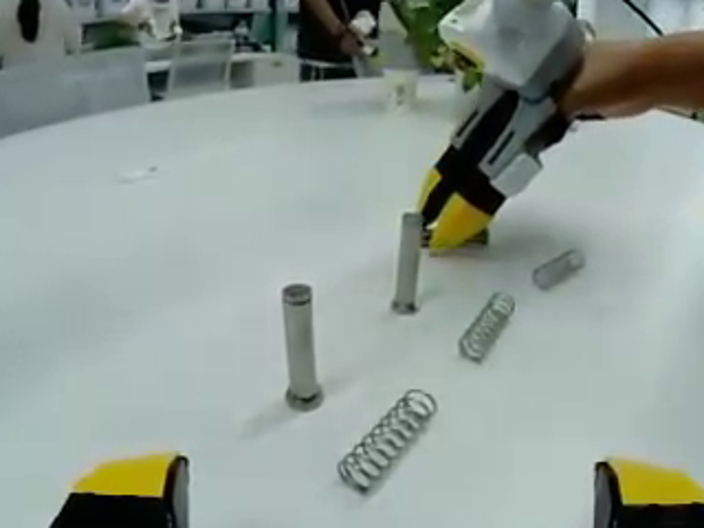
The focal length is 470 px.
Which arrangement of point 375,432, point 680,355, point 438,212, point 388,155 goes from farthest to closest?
point 388,155 > point 438,212 > point 680,355 > point 375,432

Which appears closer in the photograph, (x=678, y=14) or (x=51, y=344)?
(x=51, y=344)

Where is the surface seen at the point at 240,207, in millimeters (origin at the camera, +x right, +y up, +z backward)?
(-102, 50, -413)

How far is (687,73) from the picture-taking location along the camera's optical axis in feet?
0.731

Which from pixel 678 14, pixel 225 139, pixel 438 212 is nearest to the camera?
pixel 438 212

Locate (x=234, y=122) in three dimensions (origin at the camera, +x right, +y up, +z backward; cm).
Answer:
(-21.1, 24.6, -77.6)

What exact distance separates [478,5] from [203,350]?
25.4 centimetres

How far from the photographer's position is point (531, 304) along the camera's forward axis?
0.275 metres

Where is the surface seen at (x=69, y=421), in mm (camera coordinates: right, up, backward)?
(-134, -73, -180)

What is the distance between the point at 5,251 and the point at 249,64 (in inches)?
113.79

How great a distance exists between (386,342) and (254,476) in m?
0.105

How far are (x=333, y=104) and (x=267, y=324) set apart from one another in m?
0.787

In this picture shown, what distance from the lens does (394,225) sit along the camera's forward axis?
0.382 metres

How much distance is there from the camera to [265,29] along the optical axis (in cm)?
384.2

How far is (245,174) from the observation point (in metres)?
0.499

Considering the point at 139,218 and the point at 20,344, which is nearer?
the point at 20,344

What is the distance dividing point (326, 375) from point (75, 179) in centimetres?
46.0

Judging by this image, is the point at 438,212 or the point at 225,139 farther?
the point at 225,139

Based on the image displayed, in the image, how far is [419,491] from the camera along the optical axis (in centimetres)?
16.1

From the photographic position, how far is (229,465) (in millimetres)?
170

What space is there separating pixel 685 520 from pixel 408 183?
1.431ft

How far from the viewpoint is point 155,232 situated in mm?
366

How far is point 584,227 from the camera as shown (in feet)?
1.267
